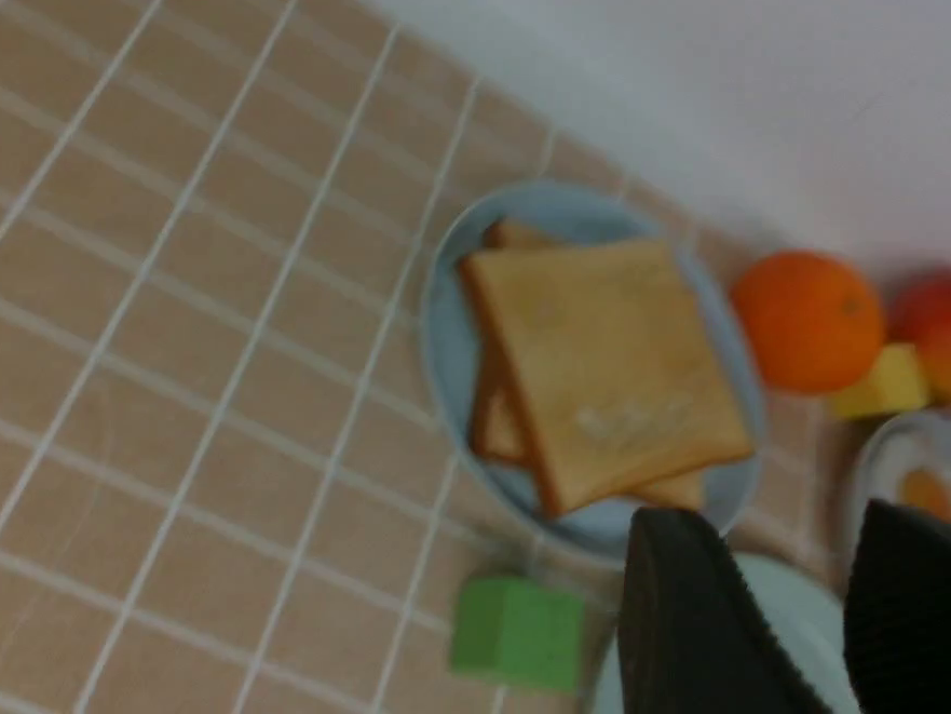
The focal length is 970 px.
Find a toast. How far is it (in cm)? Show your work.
Position in the image: (622, 402)
Edges: (569, 247), (642, 484)
Size in the image = √((642 - 569)² + (484 - 247)²) = 248 px
Real size ≈ 12.4 cm
Distance from the camera = focal length · real size / size in the image = 970 · 12.4 / 248 = 48.5 cm
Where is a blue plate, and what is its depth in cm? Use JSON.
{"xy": [559, 207], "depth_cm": 52.8}
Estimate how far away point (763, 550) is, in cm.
50.6
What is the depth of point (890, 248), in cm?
56.2
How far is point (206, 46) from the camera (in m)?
0.458
